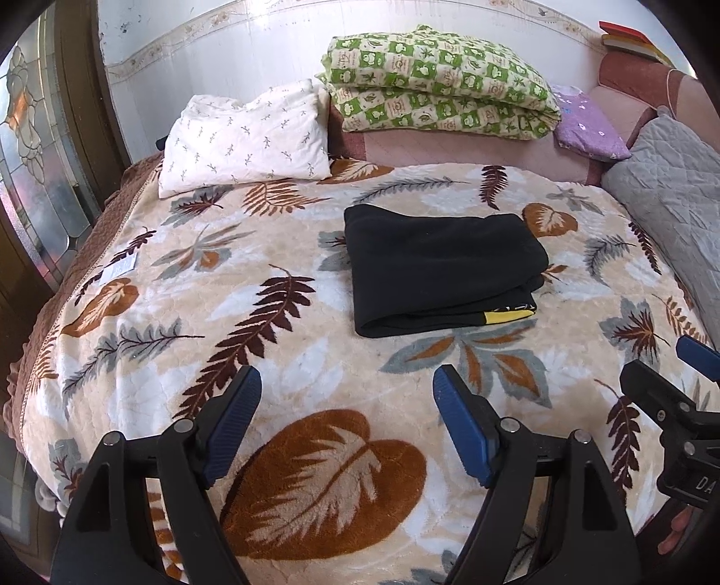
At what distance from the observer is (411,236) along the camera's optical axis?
0.278 meters

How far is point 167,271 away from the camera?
0.343 metres

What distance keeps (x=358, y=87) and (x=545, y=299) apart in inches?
20.16

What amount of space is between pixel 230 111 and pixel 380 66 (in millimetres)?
354

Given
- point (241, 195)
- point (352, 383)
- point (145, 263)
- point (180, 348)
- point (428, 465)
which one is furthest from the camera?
point (241, 195)

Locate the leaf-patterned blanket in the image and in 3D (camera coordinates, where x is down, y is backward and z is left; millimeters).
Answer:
(279, 340), at (42, -247, 61)

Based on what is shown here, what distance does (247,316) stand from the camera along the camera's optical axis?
0.272m

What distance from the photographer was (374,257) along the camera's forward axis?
0.864 feet

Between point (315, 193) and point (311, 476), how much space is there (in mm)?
443

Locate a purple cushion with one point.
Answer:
(588,131)

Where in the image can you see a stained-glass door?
(31, 149)

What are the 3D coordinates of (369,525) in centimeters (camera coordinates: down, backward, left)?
(15.0, -13.4, -1.5)

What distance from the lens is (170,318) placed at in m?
0.272

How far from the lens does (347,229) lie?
0.997ft

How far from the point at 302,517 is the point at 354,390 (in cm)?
10.9

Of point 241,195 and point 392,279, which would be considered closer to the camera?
point 392,279

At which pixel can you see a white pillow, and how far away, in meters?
(246, 139), 0.456 meters

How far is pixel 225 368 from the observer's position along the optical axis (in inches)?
8.86

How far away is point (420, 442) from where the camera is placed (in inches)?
6.90

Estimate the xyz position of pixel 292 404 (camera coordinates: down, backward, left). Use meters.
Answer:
(0.086, -0.203, 0.042)

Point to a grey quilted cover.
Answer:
[670, 197]

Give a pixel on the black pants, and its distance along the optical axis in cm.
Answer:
(438,267), 24.8 cm

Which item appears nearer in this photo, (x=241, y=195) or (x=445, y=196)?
(x=445, y=196)
